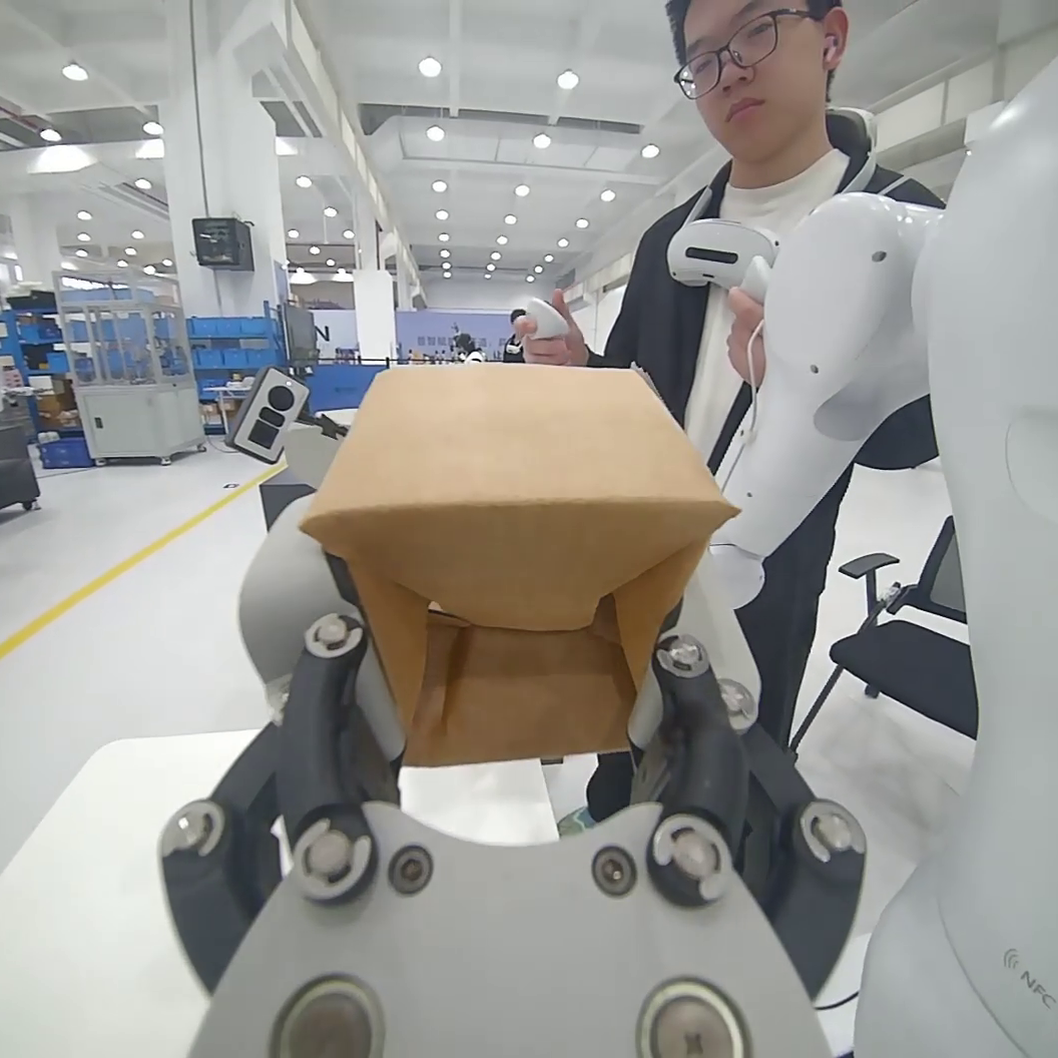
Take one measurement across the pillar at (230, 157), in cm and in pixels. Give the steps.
Actual size ≈ 104.5 cm
Opposite edges: (165, 164), (274, 153)
Size in the image = √((274 − 165)² + (164 − 153)²) = 110 px
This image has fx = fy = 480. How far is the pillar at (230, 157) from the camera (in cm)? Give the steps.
Depth = focal length × actual size ÷ size in the image = 480 × 104.5 ÷ 110 = 456.0 cm
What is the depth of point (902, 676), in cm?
122.0
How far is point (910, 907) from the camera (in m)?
0.277
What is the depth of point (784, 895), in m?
0.066
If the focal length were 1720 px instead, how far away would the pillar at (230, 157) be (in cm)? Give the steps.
Depth = focal length × actual size ÷ size in the image = 1720 × 104.5 ÷ 110 = 1634.0 cm
